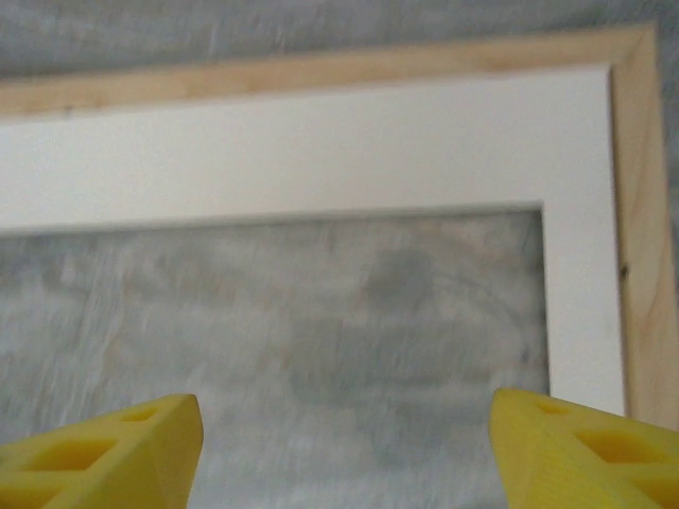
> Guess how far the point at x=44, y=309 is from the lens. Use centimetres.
18.9 centimetres
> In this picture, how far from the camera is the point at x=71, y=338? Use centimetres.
18.7 centimetres
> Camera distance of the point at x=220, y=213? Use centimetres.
18.3 centimetres
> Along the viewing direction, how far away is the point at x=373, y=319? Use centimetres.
17.2 centimetres
